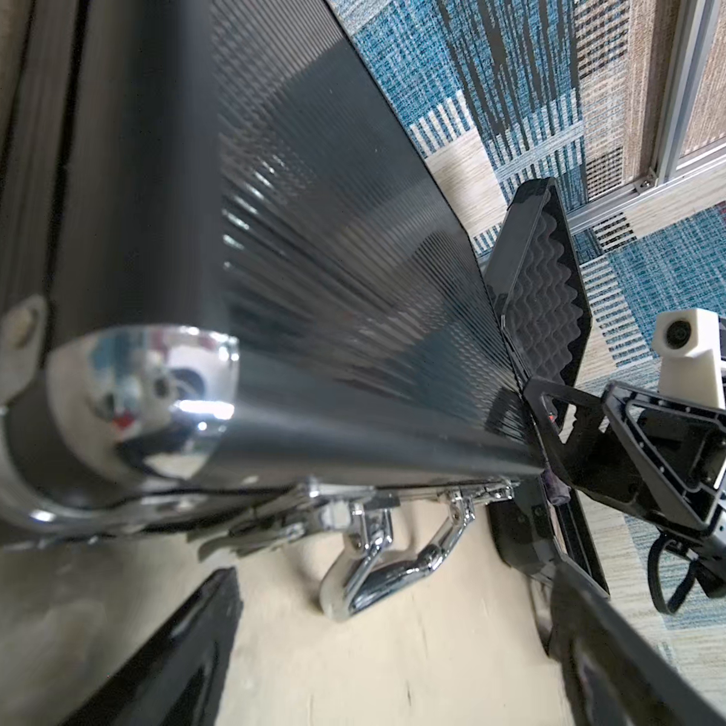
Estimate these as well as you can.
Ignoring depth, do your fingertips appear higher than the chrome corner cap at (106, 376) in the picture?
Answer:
No.
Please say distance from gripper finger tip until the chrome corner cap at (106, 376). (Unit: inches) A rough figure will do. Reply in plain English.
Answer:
The chrome corner cap at (106, 376) is located 3 inches from the end effector's fingertips.
